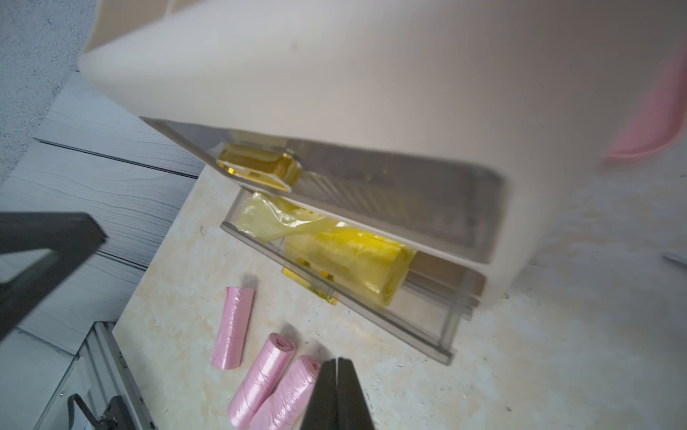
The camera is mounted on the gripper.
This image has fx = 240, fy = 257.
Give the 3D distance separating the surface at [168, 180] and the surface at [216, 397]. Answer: Around 446 mm.
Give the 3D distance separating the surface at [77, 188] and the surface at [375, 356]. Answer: Around 608 mm.
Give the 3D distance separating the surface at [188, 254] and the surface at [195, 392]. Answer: Around 231 mm.
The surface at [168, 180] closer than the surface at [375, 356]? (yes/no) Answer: no
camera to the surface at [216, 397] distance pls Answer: Close to 333 mm.
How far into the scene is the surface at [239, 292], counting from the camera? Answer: Close to 343 mm.
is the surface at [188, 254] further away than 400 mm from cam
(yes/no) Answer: yes
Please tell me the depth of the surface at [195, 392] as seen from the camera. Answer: 353 mm, roughly.
